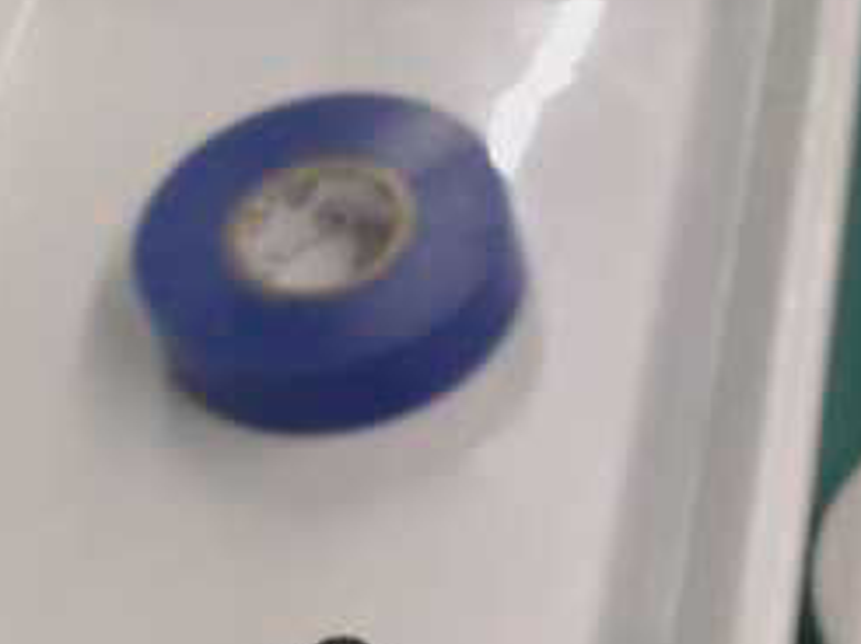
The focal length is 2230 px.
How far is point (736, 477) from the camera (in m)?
0.387
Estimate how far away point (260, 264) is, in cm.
43.9
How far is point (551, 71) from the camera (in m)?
0.485
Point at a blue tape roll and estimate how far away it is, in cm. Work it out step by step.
Position in the image: (327, 250)
Edge pixels: (162, 331), (506, 193)
Apparent span = √((506 - 162)² + (331 - 193)²) = 371 px
Real span ≈ 7.1 cm
Depth = focal length · real span / apparent span = 2230 · 7.1 / 371 = 42.7 cm
